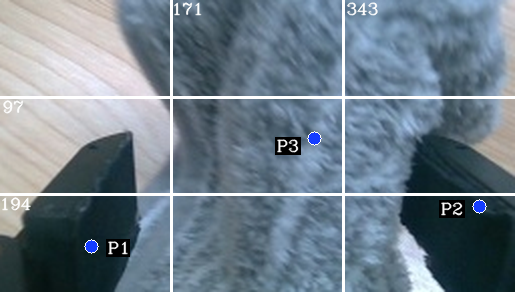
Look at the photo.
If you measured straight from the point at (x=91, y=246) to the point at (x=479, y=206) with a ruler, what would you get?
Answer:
Approximately 6.3 cm.
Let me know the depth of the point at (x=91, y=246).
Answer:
Maybe 7.0 cm.
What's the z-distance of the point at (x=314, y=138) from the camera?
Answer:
I'd say 7.1 cm.
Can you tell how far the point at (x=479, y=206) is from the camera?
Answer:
Depth: 7.3 cm.
